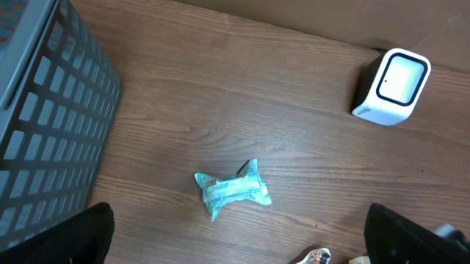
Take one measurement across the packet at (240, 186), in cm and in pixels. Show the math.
True size: about 10.5 cm
Edges: (203, 197), (261, 180)
Size in pixels = sqrt((261 - 203)^2 + (197 - 180)^2) = 60 px
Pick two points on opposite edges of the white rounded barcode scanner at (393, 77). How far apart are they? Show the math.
True size: about 13.9 cm
Edges: (377, 123), (404, 50)
Size in pixels = sqrt((404 - 377)^2 + (123 - 50)^2) = 78 px
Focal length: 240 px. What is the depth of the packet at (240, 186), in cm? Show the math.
Distance = focal length * true size / size in pixels = 240 * 10.5 / 60 = 42.0 cm
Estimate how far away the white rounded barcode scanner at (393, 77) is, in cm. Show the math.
Distance = focal length * true size / size in pixels = 240 * 13.9 / 78 = 42.8 cm
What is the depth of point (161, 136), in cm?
45.4
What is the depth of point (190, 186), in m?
0.444
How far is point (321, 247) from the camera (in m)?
0.445
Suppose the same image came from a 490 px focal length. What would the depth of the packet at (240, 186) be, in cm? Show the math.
Distance = focal length * true size / size in pixels = 490 * 10.5 / 60 = 85.8 cm
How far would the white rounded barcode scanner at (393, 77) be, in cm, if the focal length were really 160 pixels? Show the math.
Distance = focal length * true size / size in pixels = 160 * 13.9 / 78 = 28.5 cm
